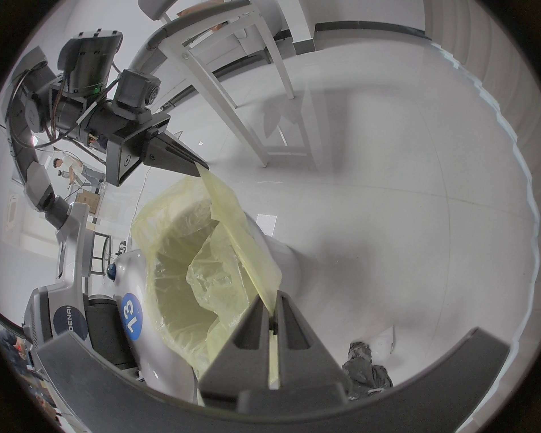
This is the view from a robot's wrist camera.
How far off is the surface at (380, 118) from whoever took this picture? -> About 0.363 meters
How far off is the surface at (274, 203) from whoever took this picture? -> About 0.425 meters
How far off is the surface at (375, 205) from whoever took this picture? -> About 0.315 meters
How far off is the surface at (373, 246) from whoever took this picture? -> About 0.293 meters
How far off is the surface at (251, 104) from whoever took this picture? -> About 0.636 meters
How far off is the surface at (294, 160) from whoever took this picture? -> About 0.441 meters
